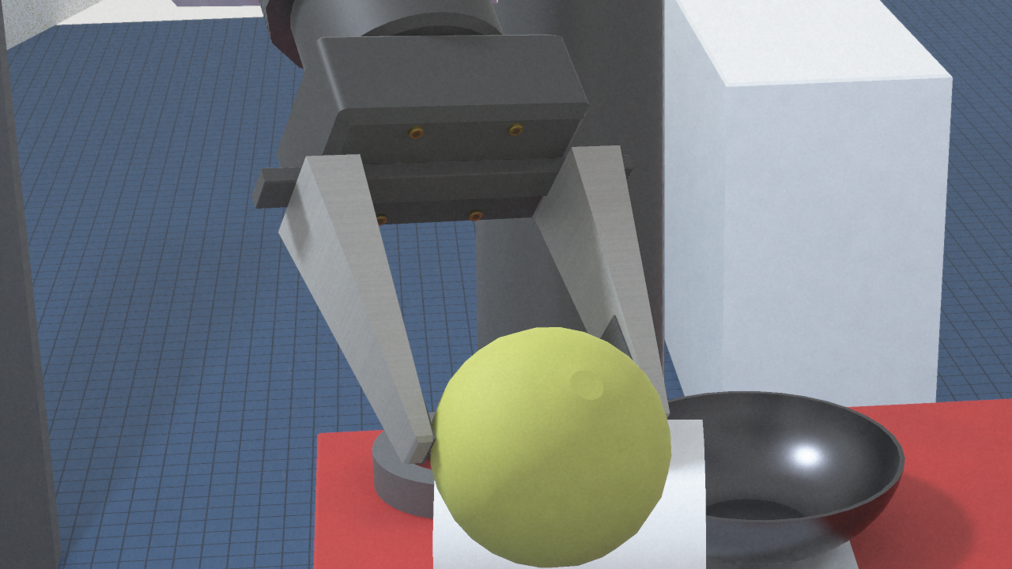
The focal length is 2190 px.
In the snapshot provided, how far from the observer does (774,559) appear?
125.7 cm

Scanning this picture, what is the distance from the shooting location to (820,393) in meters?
3.07

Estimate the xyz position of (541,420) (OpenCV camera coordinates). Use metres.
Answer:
(0.010, 0.038, 0.610)

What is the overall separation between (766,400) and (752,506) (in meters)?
0.08

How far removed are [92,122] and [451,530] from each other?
162.41 inches

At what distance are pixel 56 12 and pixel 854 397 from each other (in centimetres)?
328.8

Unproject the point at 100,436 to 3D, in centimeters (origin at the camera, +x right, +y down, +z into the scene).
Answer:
(-62.5, 23.4, 337.0)

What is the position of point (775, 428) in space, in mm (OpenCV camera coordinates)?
(171, 92, 1392)

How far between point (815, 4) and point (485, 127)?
2662 mm

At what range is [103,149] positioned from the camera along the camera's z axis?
473.8cm

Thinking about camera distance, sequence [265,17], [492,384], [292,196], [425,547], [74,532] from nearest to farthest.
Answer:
[492,384] → [292,196] → [265,17] → [425,547] → [74,532]

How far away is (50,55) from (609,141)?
4747 mm

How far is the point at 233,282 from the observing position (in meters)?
3.97

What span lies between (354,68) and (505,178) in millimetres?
63

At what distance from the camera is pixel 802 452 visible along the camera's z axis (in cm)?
138.1

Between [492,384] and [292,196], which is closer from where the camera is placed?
[492,384]

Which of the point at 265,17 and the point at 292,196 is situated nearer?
the point at 292,196

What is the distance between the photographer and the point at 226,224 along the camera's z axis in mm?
4270

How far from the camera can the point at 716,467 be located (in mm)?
1385

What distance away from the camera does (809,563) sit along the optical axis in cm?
129.4

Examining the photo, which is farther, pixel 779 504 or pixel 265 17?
pixel 779 504

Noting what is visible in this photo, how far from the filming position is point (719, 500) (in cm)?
136.4

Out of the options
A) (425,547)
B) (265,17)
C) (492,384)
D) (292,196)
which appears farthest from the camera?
(425,547)
